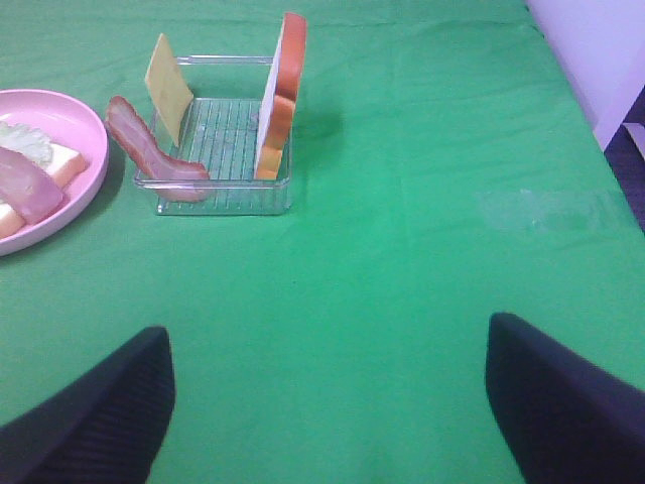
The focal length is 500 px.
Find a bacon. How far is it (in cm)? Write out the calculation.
Position in the image: (27, 189)
Endpoints: (6, 202), (38, 167)
Size in pixels = sqrt((38 - 6)^2 + (202 - 167)^2) = 47 px
True size: about 4.0 cm
Depth = focal length * true size / size in pixels = 500 * 4.0 / 47 = 42.6 cm
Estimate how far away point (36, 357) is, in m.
0.373
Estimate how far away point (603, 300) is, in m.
0.416
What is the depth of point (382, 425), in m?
0.348
